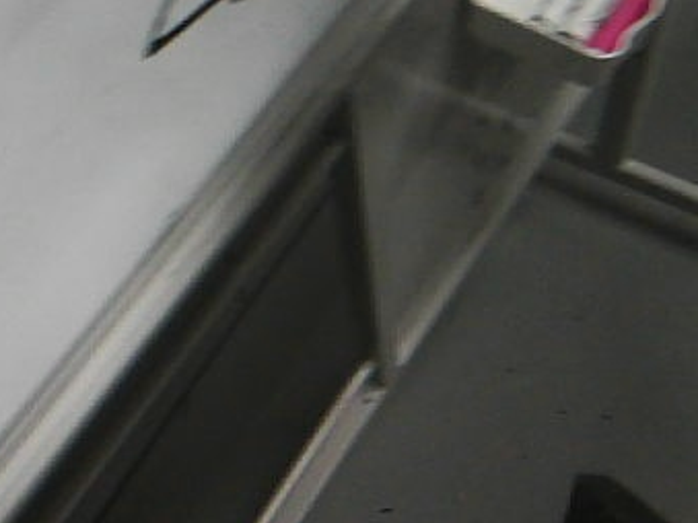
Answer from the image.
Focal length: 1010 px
<question>Which has more distance from the camera: the spot at (x=513, y=392) or the spot at (x=21, y=332)? Reply in plain English.</question>
<answer>Looking at the spot at (x=21, y=332) and the spot at (x=513, y=392), the one further back is the spot at (x=513, y=392).</answer>
<question>Check: the spot at (x=643, y=243) nearer than 90 in to camera? Return a boolean.</question>
<answer>True</answer>
<question>What's the distance between the spot at (x=21, y=332) and the spot at (x=643, y=243), in inches? Round it. Reply in plain English.</question>
<answer>The spot at (x=21, y=332) and the spot at (x=643, y=243) sit about 43 in from each other.</answer>
<question>What distance is the spot at (x=361, y=66) from the camera at, in inches? Round it. Reply in plain English.</question>
<answer>Looking through the camera, the spot at (x=361, y=66) is about 14 in away.</answer>
<question>i need the depth for the spot at (x=573, y=503)
(in inches) Round it. Reply in plain English.</question>
<answer>The camera is separated from the spot at (x=573, y=503) by 4 in.</answer>
<question>Estimate, in the real 3D scene, the distance from the spot at (x=361, y=66) to the spot at (x=46, y=128). (in inches) Round it. Reply in plain English.</question>
<answer>The distance from the spot at (x=361, y=66) to the spot at (x=46, y=128) is 5 in.</answer>
